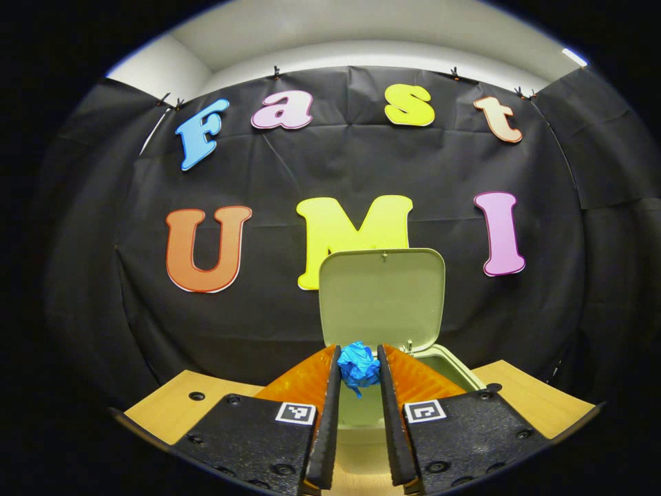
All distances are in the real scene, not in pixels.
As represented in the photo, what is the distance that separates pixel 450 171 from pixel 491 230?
0.255 meters

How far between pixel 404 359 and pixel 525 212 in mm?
731

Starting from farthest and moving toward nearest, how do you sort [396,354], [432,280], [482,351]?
[482,351]
[432,280]
[396,354]

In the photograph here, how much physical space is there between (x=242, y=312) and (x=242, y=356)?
160 millimetres

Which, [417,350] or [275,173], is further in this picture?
[275,173]

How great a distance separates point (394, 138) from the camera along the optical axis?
24.04 inches

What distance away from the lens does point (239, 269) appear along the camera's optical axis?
567mm

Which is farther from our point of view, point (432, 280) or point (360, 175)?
point (360, 175)

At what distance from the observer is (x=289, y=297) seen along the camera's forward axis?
1.854 feet

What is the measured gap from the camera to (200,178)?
586 millimetres

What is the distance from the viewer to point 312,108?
0.611m

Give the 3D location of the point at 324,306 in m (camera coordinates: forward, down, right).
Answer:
(0.287, 0.088, -0.009)

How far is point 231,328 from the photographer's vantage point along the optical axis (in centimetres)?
54.5

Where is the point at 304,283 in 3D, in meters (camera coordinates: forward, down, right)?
(0.572, 0.105, -0.069)

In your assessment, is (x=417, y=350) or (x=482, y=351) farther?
(x=482, y=351)

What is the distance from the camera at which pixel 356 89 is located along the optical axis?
1.958ft

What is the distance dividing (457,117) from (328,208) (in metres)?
0.640

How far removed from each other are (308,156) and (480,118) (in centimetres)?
67.1

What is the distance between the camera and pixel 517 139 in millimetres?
490

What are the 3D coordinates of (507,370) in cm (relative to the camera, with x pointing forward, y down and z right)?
(40.5, 43.4, 52.6)

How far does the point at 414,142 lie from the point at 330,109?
31.1 cm

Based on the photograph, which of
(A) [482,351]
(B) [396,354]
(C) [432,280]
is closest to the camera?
(B) [396,354]

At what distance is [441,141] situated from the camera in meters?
0.606
